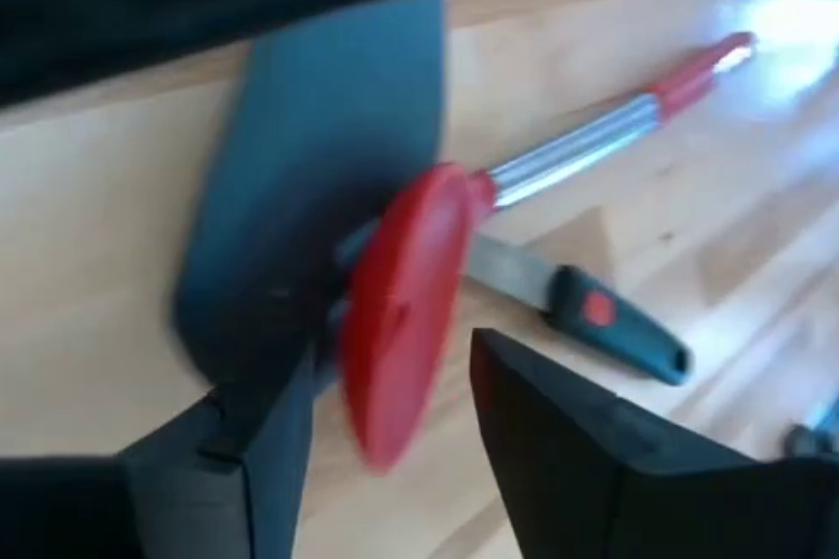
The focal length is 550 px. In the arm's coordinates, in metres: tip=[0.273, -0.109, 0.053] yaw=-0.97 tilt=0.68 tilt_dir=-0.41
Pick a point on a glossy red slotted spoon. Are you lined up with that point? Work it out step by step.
Glossy red slotted spoon: pixel (398, 323)
Spot straight below the gripper: (389, 352)
Error right in the image ≈ 0.005 m
Error up in the image ≈ 0.005 m
Image right, in the arm's axes = (cos(yaw), sin(yaw)) = (cos(-0.97), sin(-0.97)) = (0.565, -0.825)
Image up, in the arm's axes = (-sin(yaw), cos(yaw)) = (0.825, 0.565)
Move = error right × image right + error up × image up = 0.005 × (0.565, -0.825) + 0.005 × (0.825, 0.565) = (0.007, -0.001) m
Goal = tip + move = (0.273, -0.109) + (0.007, -0.001) = (0.280, -0.110) m
Length of the move = √(0.007² + (-0.001)²) = 0.007 m
Lined up (within 0.02 m)? 0.007 < 0.02, so yes
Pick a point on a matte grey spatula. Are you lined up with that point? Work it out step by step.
Matte grey spatula: pixel (311, 204)
Spot straight below the gripper: (389, 352)
Error right in the image ≈ 0.014 m (as if seen from straight overhead; perspective puts the point's pixel left of the landing spot)
Error up in the image ≈ 0.035 m
Image right, in the arm's axes = (cos(yaw), sin(yaw)) = (cos(-0.97), sin(-0.97)) = (0.565, -0.825)
Image up, in the arm's axes = (-sin(yaw), cos(yaw)) = (0.825, 0.565)
Move = error right × image right + error up × image up = 0.014 × (0.565, -0.825) + 0.035 × (0.825, 0.565) = (0.037, 0.008) m
Goal = tip + move = (0.273, -0.109) + (0.037, 0.008) = (0.310, -0.101) m
Length of the move = √(0.037² + 0.008²) = 0.038 m
Lined up (within 0.02 m)? 0.038 ≥ 0.02, so no
